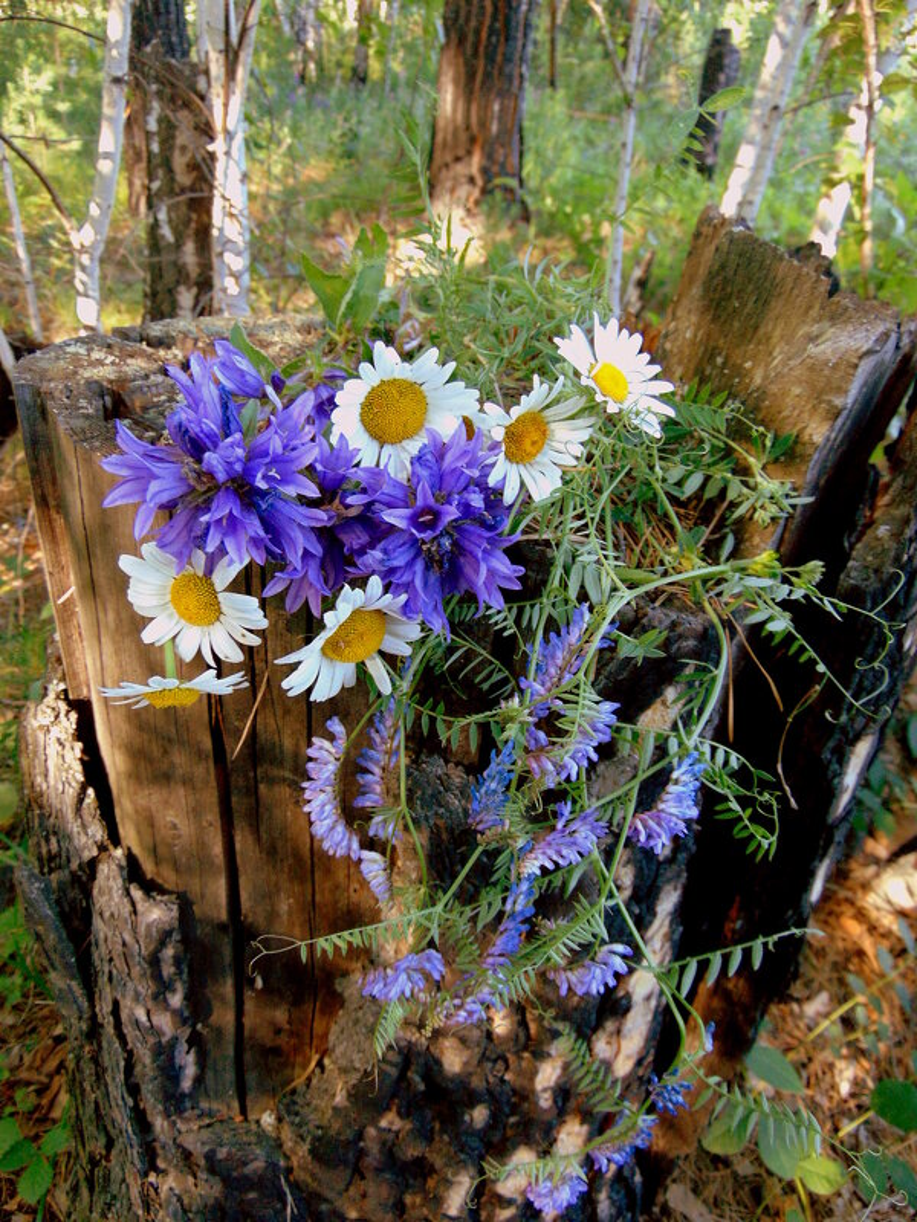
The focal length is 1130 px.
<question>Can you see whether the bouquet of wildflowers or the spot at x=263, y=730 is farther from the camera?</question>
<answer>The spot at x=263, y=730.</answer>
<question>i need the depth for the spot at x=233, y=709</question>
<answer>Roughly 403 mm.</answer>
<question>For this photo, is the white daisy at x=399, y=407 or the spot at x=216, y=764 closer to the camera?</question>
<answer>The white daisy at x=399, y=407.</answer>
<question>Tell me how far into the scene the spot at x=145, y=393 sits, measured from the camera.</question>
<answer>Roughly 418 mm.</answer>
